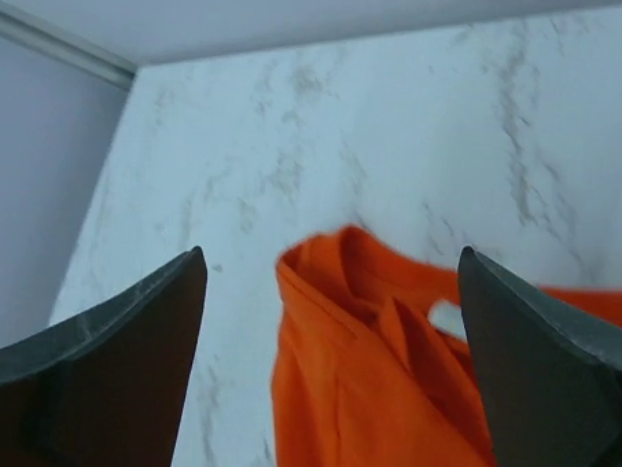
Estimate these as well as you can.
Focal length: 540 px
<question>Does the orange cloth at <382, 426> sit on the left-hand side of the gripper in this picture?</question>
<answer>no</answer>
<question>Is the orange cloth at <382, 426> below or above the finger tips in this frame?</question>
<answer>below</answer>
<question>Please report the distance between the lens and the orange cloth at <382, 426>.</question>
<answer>approximately 0.223 meters</answer>
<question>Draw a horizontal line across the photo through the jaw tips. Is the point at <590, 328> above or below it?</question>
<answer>below</answer>
